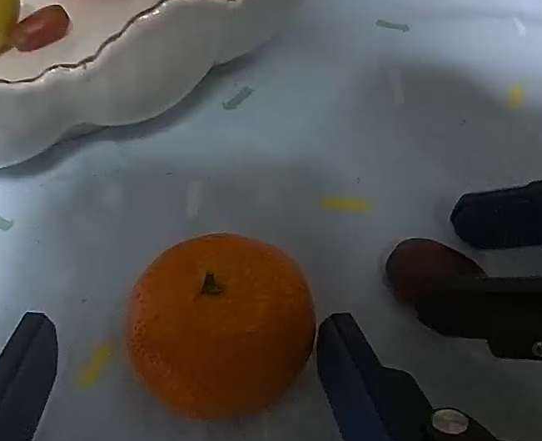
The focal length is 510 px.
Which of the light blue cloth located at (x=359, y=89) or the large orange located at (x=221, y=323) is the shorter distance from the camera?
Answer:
The large orange
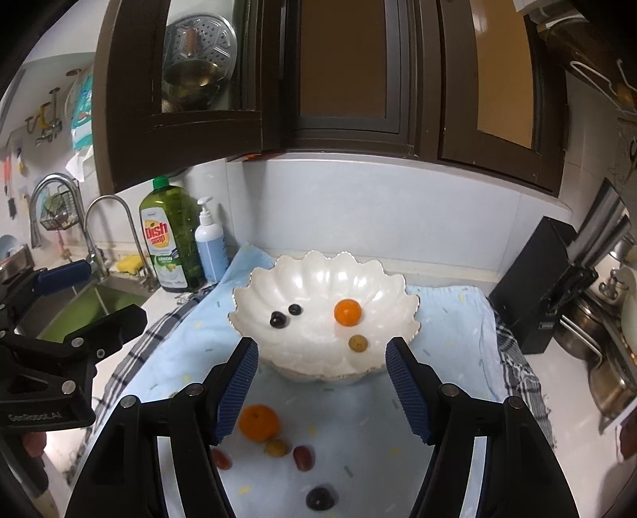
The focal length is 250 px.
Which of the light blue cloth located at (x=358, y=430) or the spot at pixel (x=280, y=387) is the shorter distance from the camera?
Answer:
The light blue cloth located at (x=358, y=430)
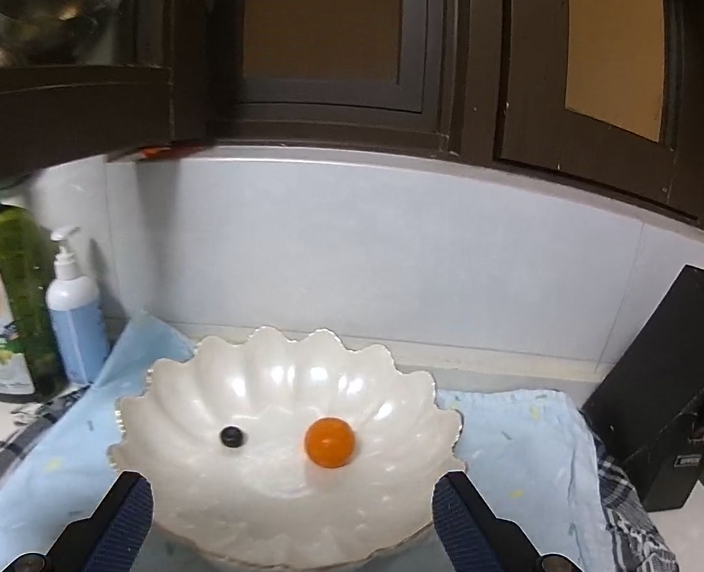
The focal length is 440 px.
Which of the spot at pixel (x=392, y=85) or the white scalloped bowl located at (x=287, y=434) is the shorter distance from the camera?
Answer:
The white scalloped bowl located at (x=287, y=434)
